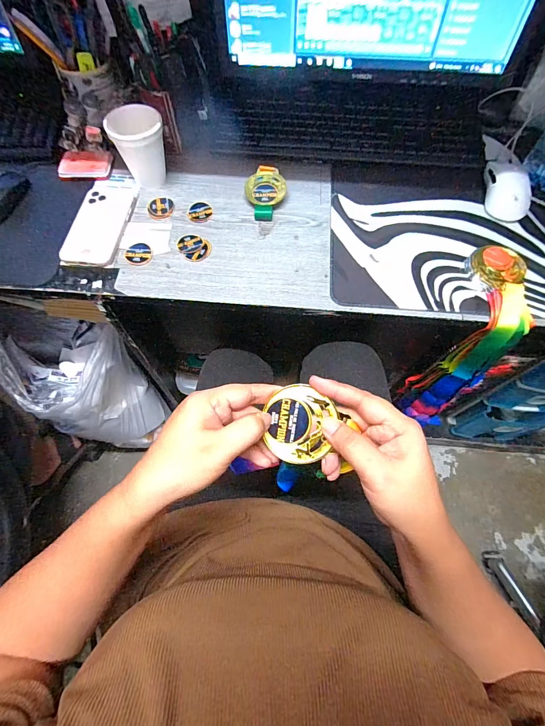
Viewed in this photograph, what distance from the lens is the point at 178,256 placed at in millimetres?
493

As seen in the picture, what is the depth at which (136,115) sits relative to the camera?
1.620ft

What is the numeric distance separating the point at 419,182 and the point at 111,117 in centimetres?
49.0

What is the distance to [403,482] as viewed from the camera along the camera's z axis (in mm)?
245

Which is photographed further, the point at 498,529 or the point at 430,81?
the point at 498,529

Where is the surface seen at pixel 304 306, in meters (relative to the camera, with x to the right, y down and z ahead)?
(0.043, -0.076, 0.464)

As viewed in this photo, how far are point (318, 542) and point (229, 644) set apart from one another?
16.5 cm

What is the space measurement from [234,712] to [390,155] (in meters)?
0.706

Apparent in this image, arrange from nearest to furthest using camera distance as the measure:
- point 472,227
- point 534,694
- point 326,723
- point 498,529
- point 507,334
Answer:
point 326,723 < point 534,694 < point 507,334 < point 472,227 < point 498,529

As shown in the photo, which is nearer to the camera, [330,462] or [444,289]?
[330,462]

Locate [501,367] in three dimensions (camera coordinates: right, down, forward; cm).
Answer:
(45.6, 0.9, 68.7)

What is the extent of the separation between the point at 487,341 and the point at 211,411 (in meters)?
0.407

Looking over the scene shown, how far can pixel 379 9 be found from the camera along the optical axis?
47.9 centimetres

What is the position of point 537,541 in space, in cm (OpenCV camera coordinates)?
(72.5, 48.7, 94.0)

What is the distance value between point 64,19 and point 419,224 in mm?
596

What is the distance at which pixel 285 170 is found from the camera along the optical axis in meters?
0.589

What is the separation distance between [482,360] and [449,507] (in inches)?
25.60

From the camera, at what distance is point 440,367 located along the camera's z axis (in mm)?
582

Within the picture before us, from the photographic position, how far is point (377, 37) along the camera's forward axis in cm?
50.6

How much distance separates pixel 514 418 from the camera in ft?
2.953

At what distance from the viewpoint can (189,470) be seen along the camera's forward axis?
0.248 meters

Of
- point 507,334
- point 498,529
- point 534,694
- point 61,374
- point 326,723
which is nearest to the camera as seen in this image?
point 326,723

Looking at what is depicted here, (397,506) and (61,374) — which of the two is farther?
(61,374)
